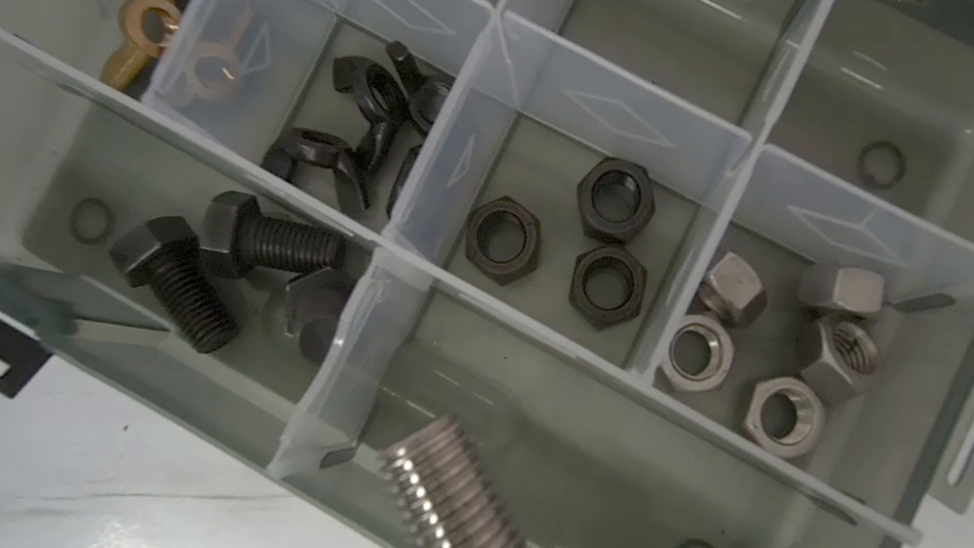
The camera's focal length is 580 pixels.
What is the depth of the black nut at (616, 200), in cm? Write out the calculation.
Physical size: about 2.6 cm
Opposite edges: (616, 159), (616, 243)
Size in pixels = 243 - 159 = 84 px
Depth = focal length * physical size / size in pixels = 580 * 2.6 / 84 = 18.0 cm
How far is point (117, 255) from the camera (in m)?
0.180
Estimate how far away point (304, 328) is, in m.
0.188
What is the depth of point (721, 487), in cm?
19.2
